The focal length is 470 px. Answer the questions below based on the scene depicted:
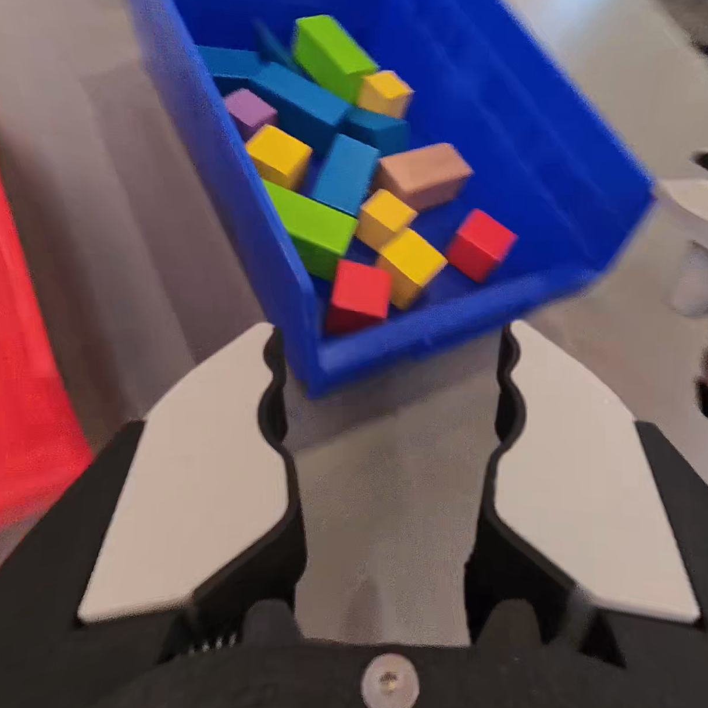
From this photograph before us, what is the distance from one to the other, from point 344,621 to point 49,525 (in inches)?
6.71

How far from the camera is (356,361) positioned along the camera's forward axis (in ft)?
0.694

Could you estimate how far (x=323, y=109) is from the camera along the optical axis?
1.021 ft

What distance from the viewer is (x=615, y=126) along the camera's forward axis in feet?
1.496

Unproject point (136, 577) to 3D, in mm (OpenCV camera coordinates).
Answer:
(-29, 30, 66)

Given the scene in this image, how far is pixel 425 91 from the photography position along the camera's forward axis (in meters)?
0.360

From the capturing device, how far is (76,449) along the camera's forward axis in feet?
0.560

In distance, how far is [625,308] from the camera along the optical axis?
0.342m

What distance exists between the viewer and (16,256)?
144mm

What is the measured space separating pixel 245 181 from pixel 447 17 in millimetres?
244

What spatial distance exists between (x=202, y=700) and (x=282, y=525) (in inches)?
0.97

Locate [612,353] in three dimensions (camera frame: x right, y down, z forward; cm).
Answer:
(18.7, -0.1, 31.9)

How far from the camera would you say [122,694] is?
0.050m

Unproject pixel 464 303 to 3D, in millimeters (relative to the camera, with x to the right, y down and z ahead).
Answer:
(60, -26, 243)

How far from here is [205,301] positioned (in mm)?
267
